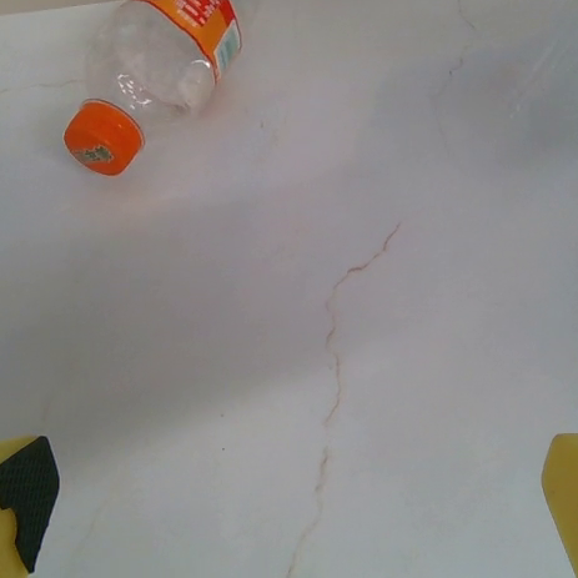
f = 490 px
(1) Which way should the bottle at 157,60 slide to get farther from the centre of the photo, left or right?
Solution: left
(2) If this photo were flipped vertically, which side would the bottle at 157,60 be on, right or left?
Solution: left
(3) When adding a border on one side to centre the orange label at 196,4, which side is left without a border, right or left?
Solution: right
